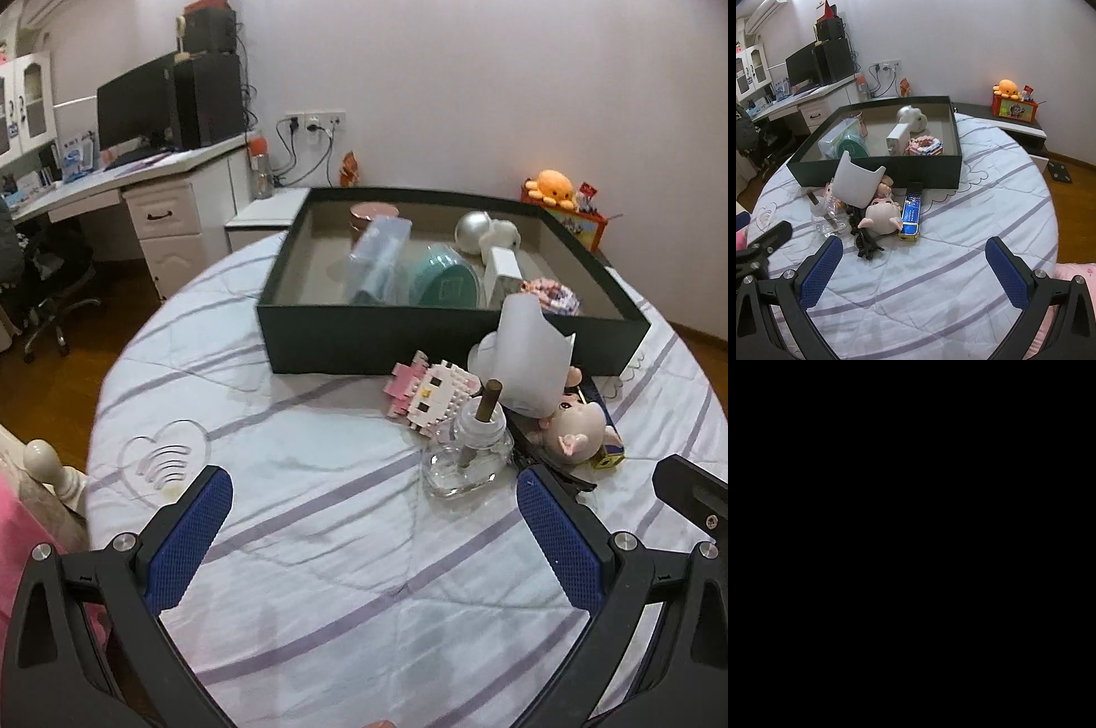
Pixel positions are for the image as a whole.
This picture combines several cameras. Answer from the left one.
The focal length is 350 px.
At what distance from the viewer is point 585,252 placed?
0.272 metres

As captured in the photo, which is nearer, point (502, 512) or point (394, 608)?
point (394, 608)

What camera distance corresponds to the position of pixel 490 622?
11.7cm

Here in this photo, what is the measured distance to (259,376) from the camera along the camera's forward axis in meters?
0.224

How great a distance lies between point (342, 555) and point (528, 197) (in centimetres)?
133.1

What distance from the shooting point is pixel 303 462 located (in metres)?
0.180

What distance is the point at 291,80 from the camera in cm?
100.1

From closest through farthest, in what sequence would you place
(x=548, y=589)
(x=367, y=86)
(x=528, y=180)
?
1. (x=548, y=589)
2. (x=367, y=86)
3. (x=528, y=180)

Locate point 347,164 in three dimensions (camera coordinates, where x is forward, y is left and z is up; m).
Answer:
(1.159, 0.066, 0.756)

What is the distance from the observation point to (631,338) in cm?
19.8

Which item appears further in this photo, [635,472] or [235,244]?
[235,244]

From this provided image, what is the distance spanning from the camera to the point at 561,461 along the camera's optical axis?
0.165 m

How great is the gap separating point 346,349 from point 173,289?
1.218 m

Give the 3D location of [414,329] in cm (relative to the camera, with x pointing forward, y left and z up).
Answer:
(19.9, -2.9, 2.0)

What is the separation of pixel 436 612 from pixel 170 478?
15.6 centimetres

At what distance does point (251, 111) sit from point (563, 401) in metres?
1.541

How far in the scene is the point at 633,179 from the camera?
0.994 meters

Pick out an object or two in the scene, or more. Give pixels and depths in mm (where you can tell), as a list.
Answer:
- teal round container (444, 283): 211 mm
- rose-capped jar (373, 213): 291 mm
- clear glass bottle (466, 454)
- silver ball (471, 233): 320 mm
- clear rectangular case (379, 260)
- round table (323, 559): 142 mm
